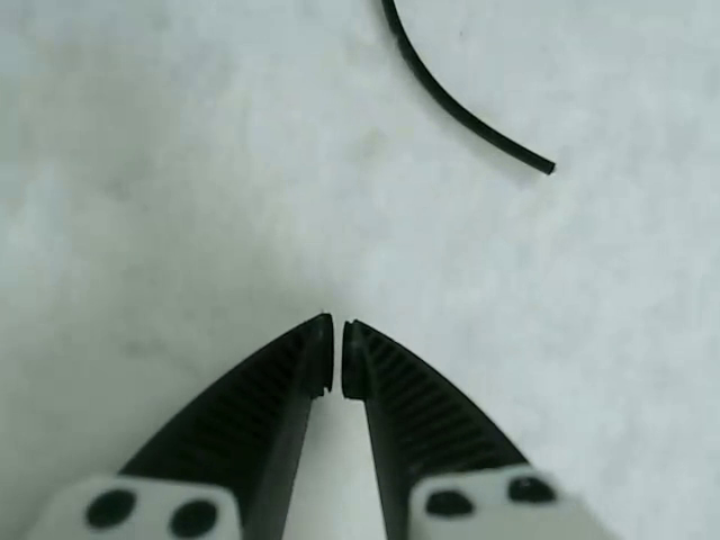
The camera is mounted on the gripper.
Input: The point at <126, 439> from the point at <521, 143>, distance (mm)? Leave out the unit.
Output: 136
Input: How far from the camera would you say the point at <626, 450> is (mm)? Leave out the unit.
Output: 133
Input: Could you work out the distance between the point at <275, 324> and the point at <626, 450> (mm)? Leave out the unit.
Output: 98
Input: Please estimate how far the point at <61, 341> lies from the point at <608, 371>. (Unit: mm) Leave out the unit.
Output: 148
